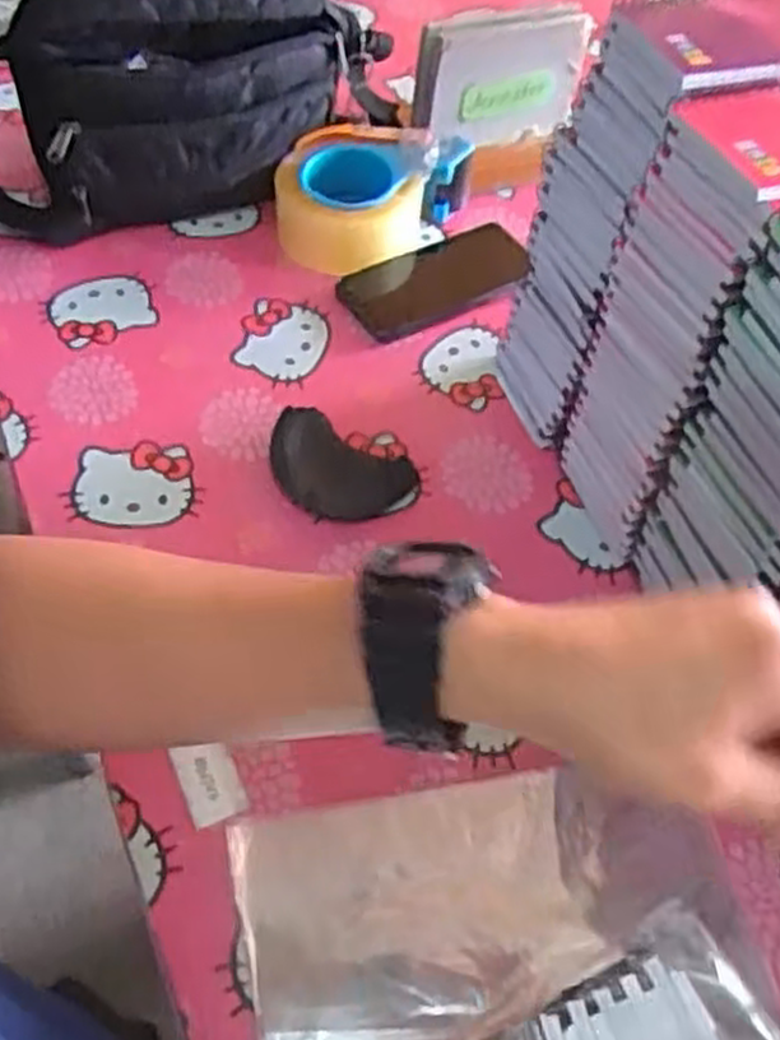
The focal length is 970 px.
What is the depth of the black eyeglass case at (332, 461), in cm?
66.3
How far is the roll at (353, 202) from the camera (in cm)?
81.5
